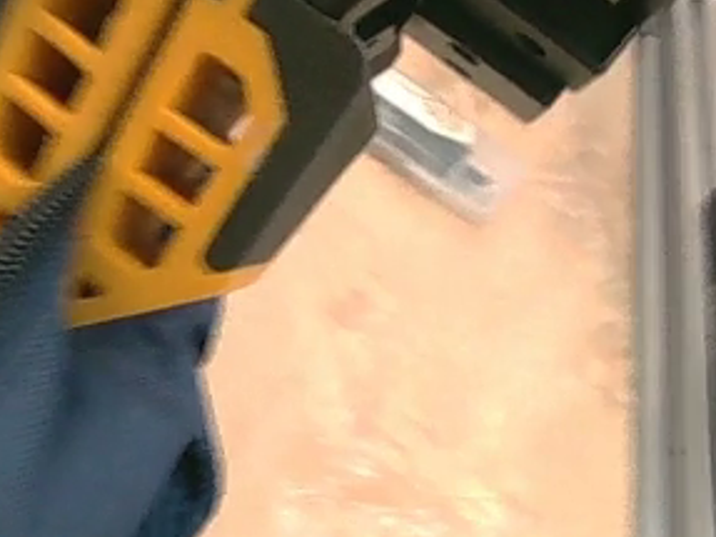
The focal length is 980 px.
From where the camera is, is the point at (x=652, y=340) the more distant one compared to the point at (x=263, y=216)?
yep
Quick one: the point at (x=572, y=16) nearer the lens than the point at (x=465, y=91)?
yep
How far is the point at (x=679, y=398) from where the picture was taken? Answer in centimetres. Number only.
42.0
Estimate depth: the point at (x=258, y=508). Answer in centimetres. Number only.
31.1
